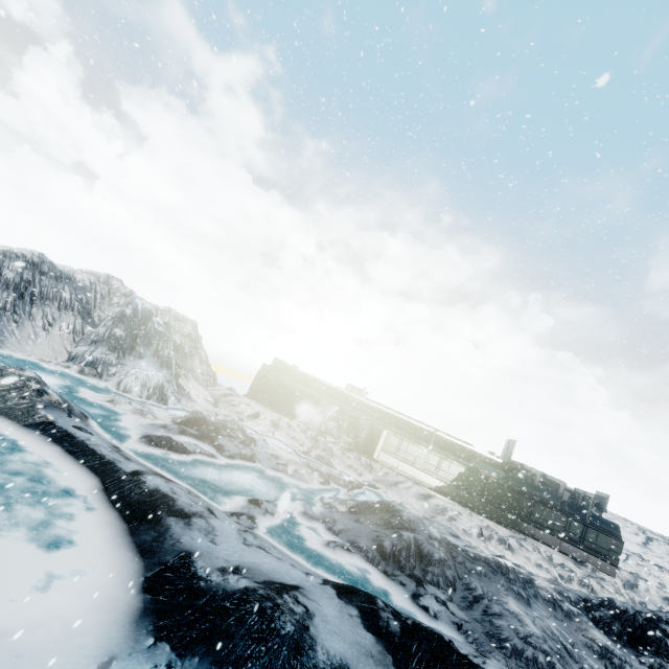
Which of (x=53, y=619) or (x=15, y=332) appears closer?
(x=53, y=619)

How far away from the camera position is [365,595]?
8.38 meters

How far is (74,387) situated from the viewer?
53.5 feet

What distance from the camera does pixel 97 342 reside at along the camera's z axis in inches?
842

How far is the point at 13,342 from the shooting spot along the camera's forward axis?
57.7ft

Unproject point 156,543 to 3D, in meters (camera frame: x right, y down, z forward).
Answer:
(-3.99, 4.67, 7.49)

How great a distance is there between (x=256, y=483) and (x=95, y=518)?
802 cm

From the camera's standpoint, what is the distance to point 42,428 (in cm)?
1040

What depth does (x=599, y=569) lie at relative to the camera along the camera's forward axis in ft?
78.1

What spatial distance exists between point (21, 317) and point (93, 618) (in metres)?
20.0

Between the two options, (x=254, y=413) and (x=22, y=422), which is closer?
(x=22, y=422)

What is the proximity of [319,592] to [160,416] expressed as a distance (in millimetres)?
12972

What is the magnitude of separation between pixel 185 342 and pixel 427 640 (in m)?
27.9

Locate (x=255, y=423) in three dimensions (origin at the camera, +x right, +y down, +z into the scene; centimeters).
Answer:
(-601, 680, 2547)

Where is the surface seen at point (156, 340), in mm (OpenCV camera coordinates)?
(-13620, 439, 25562)

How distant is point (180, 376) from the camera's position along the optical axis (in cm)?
2619

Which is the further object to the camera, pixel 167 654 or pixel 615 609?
pixel 615 609

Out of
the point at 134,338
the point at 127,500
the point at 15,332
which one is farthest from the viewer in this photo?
the point at 134,338

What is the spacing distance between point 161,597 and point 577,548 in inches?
1173

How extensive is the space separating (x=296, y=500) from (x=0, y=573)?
10.6 metres

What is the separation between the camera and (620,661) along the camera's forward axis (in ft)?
37.1

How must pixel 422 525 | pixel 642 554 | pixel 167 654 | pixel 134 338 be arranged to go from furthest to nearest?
pixel 642 554 > pixel 134 338 > pixel 422 525 > pixel 167 654

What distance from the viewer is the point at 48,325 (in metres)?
20.1
